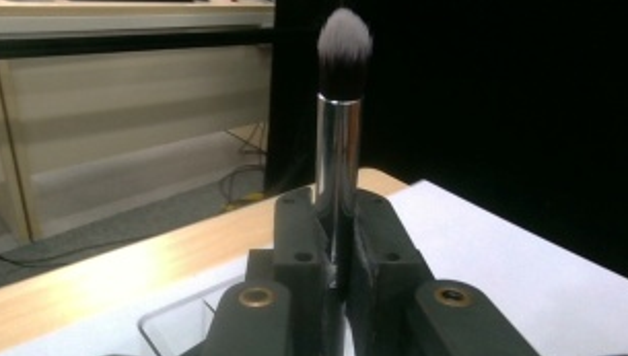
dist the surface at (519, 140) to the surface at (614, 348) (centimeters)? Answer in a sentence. Taking depth into account, the surface at (519, 140) and the surface at (614, 348) are 77.4 cm apart.
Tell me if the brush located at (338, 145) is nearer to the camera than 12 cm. yes
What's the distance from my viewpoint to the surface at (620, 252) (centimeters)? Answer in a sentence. The scene depth at the surface at (620, 252) is 100.6 cm.
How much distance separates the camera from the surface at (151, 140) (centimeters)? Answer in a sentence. The camera sees the surface at (151, 140) at a depth of 162.8 cm.
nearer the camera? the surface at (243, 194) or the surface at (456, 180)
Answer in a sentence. Out of the surface at (243, 194) and the surface at (456, 180), closest to the camera is the surface at (456, 180).
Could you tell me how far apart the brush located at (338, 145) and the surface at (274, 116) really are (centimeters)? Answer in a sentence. As the crow flies, the brush located at (338, 145) to the surface at (274, 116) is 143.1 cm.
